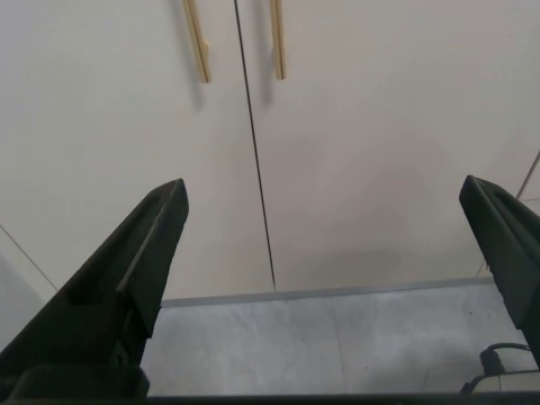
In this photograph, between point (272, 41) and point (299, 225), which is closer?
point (272, 41)

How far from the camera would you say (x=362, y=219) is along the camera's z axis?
1.886 ft

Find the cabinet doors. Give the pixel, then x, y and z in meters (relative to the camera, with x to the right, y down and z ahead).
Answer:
(392, 134), at (0.159, -0.088, 0.464)

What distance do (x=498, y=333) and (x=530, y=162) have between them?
0.408 m

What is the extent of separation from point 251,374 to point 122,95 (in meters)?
0.555

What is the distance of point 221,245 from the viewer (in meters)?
0.613

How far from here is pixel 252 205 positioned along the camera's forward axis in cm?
54.9

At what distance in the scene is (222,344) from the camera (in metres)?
0.760

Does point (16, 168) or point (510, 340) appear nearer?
point (16, 168)

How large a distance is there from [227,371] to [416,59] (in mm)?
642

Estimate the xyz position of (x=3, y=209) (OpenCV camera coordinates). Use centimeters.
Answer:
(-38.4, 1.1, 55.4)

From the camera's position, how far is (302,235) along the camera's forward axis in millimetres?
598

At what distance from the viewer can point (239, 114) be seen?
444mm

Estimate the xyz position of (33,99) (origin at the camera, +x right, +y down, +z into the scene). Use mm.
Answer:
(-269, -117, 436)

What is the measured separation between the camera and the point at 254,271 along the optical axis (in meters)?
0.665

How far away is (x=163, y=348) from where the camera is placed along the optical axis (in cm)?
76.8

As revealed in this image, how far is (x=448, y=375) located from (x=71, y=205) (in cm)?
72.4

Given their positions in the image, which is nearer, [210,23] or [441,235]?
[210,23]
